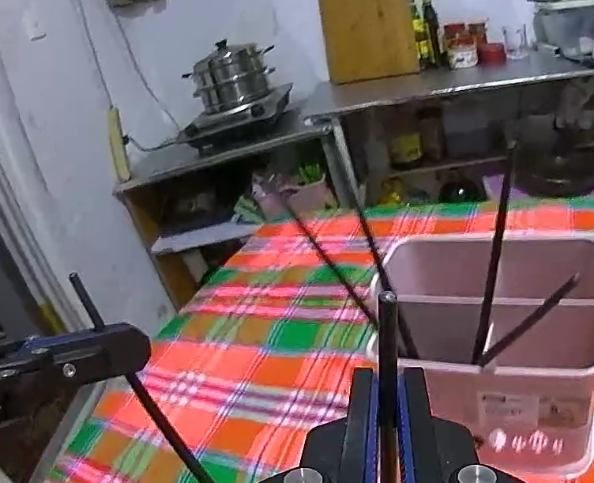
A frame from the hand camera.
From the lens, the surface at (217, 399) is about 1.5 feet away.
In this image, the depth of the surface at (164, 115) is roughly 6.0 feet.
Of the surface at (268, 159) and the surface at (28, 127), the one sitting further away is the surface at (268, 159).
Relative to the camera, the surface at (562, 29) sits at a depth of 4.3 feet.
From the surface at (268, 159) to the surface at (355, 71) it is 1.6 feet.
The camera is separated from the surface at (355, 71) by 5.5 feet.
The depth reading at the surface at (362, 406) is 0.3 feet.
